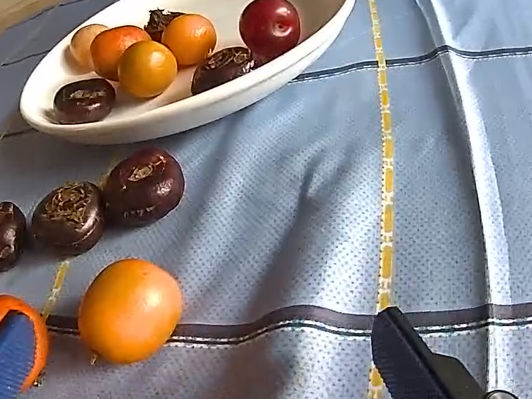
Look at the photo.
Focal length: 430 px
To centre the chestnut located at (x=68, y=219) by trimming the frame, which side should I trim, right or left? right
With col = 1 - int(2 * x / width), which index would the chestnut get, column 0 or column 1? column 1
